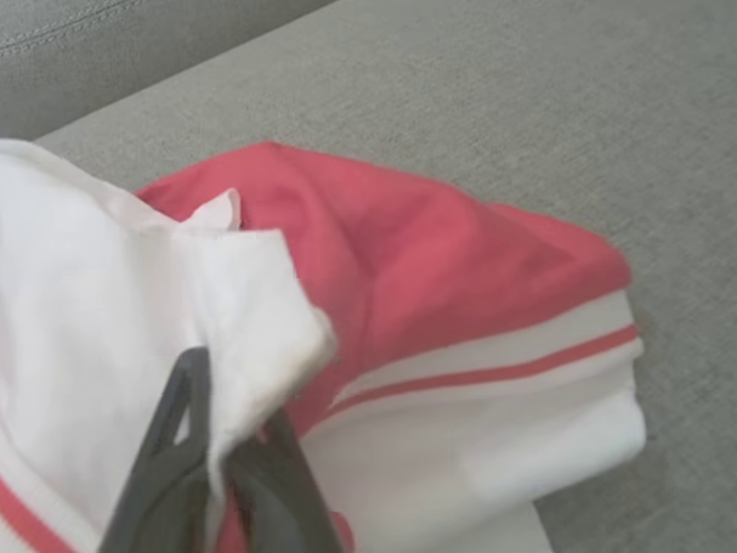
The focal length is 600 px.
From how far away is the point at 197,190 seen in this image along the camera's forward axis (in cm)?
15.1

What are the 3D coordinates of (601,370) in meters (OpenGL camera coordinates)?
(0.049, -0.021, -0.144)

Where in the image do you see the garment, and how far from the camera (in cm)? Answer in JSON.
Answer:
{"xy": [436, 253], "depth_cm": 13.4}

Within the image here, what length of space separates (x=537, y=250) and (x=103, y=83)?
362 mm

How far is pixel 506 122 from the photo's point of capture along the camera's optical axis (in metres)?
0.223

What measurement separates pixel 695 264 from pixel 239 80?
0.182m

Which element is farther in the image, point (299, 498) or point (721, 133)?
point (721, 133)

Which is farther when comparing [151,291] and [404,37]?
[404,37]

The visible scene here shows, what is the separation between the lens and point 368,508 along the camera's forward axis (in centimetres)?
11.9

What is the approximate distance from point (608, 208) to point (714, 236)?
0.089 ft

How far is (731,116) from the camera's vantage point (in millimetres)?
224

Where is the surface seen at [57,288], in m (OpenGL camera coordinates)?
(-0.062, -0.002, -0.109)

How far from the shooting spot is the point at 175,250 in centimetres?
11.1

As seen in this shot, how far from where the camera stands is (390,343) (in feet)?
0.411

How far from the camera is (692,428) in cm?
15.4

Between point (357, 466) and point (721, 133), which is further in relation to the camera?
point (721, 133)

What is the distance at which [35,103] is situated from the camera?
1.244ft

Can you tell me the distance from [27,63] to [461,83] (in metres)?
0.304
